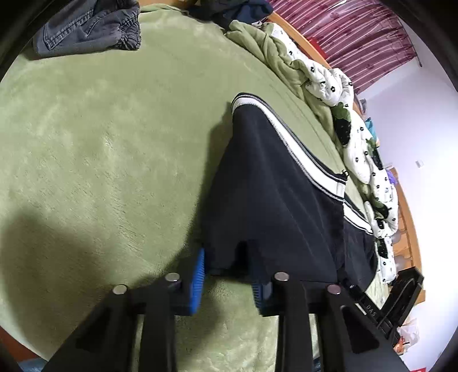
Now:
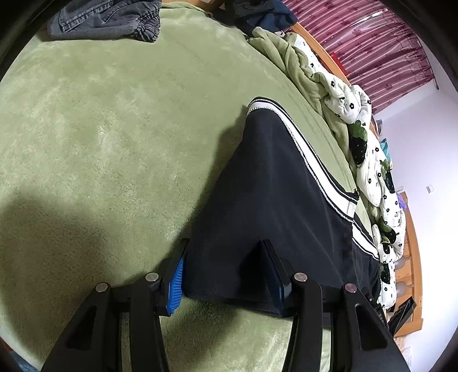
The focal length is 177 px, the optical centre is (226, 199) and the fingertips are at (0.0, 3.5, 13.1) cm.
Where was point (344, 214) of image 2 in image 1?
[333, 195]
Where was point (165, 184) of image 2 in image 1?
[168, 180]
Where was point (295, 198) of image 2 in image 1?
[281, 182]
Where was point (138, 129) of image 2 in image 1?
[137, 135]
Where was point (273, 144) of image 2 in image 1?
[259, 136]
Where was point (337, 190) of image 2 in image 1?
[324, 172]
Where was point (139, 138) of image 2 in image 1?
[140, 144]
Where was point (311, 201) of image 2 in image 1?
[299, 185]
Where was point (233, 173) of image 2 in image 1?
[225, 166]
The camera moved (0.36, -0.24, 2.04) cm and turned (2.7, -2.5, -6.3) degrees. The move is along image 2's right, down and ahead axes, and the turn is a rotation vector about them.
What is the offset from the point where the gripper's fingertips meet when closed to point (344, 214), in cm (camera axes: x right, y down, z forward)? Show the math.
Match in image 1: (333, 195)
Lens distortion: too large to triangulate
Depth by eye ≈ 24.7 cm
Right of the camera ≈ 19.7 cm
Down from the camera ≈ 2.6 cm
Offset = (right, down, depth) - fingertips = (19.7, 2.6, 24.7) - (0.0, 3.5, 13.1) = (19.7, -0.9, 11.6) cm
Would closing now pinch that exact spot? no
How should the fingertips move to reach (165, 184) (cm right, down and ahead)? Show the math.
Match in image 1: (168, 180)
Lens distortion: too large to triangulate
Depth by eye ≈ 11.3 cm
Right of the camera ≈ -4.1 cm
Down from the camera ≈ -1.0 cm
Offset = (right, down, depth) - fingertips = (-4.1, -1.0, 11.3) - (0.0, 3.5, 13.1) = (-4.1, -4.5, -1.8) cm
Would closing now pinch that exact spot? no
